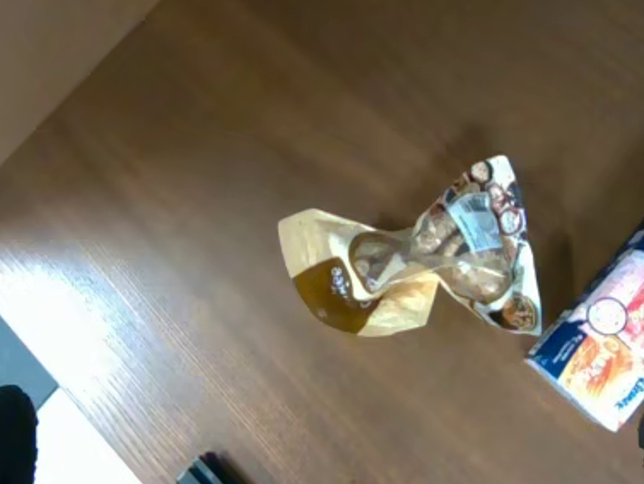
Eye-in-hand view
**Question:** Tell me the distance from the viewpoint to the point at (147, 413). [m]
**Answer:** 0.510 m.

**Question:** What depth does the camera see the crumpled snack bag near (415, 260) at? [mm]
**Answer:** 440 mm.

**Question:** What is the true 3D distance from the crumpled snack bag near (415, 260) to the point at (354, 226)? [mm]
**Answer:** 57 mm.

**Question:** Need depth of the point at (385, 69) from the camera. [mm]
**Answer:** 521 mm.

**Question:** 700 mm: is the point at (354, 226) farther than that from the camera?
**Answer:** No.

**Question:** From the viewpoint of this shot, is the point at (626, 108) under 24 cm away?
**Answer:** No.

